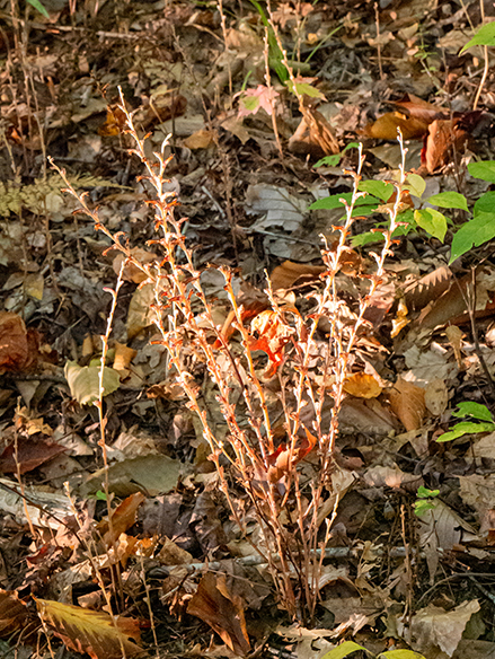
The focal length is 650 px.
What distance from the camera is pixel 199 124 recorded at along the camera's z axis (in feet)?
11.9

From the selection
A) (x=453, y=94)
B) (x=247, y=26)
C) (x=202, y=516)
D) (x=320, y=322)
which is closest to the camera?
(x=202, y=516)

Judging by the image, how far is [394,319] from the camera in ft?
8.31

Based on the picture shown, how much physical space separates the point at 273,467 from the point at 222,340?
0.36 metres

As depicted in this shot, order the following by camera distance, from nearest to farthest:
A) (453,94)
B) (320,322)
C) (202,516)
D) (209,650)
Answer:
(209,650) → (202,516) → (320,322) → (453,94)

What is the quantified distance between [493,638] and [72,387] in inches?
64.7

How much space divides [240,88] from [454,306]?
2025 mm

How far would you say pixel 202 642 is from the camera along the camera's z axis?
1758 mm

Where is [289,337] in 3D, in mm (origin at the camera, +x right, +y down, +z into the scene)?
(112, 23, 1748)

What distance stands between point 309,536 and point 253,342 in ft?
1.77

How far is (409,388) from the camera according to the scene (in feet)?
7.52

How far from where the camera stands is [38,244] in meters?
3.21

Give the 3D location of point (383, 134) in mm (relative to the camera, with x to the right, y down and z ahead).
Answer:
(655, -933, 3123)

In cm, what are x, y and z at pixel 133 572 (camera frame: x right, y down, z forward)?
(-34, 72, 192)

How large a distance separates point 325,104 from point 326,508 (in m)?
2.39

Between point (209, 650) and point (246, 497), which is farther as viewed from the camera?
point (246, 497)

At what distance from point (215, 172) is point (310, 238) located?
0.70 meters

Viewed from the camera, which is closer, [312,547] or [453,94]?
[312,547]

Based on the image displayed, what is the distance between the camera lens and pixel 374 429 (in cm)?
227

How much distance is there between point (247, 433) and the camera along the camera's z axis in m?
2.30

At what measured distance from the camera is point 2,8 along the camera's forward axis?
4.43 m

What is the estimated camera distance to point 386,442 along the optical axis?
7.30ft

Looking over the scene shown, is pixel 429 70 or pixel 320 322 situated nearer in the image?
pixel 320 322
